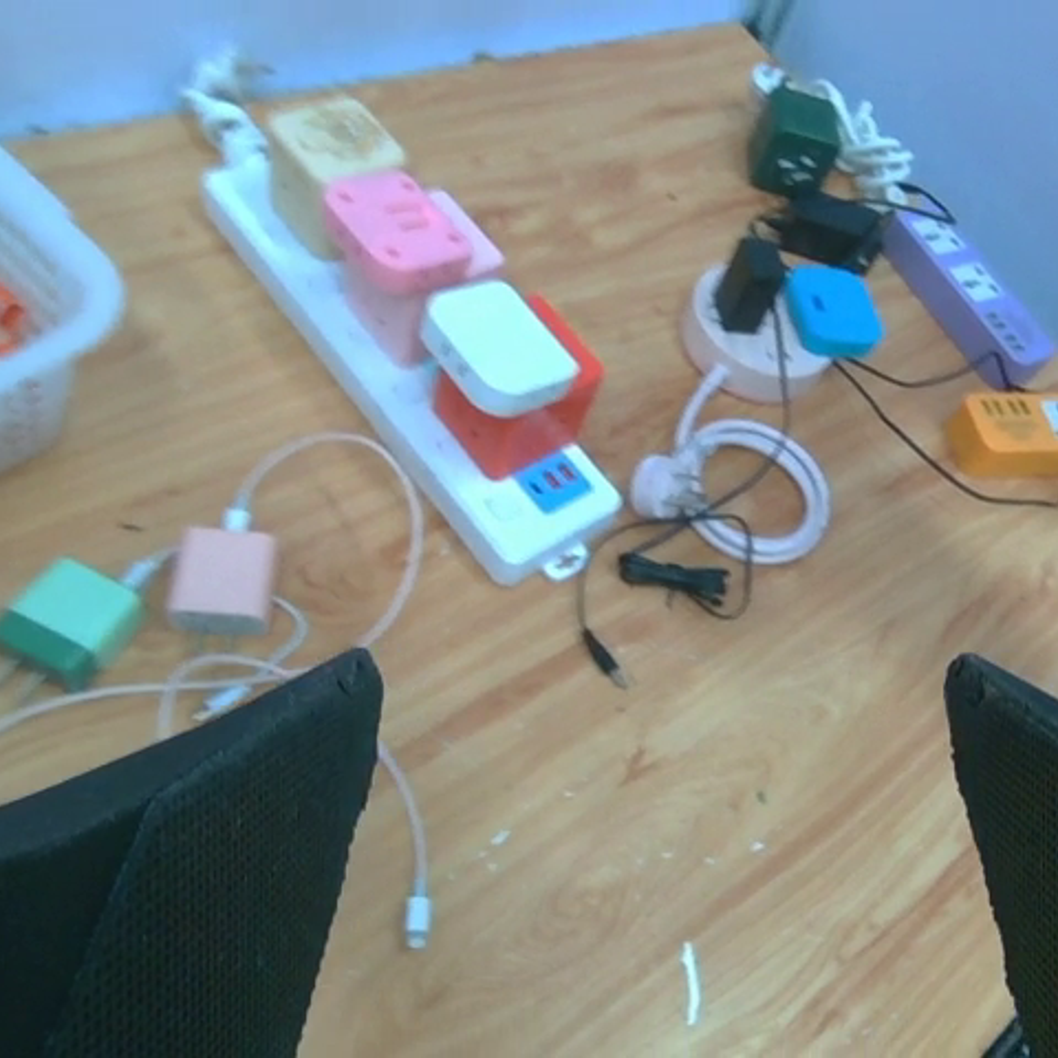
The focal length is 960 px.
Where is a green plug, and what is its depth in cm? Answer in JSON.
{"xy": [69, 622], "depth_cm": 39.7}
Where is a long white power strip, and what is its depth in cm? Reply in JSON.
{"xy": [523, 519], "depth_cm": 48.7}
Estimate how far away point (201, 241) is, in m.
0.554
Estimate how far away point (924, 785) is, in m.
0.512
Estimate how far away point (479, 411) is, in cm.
46.5
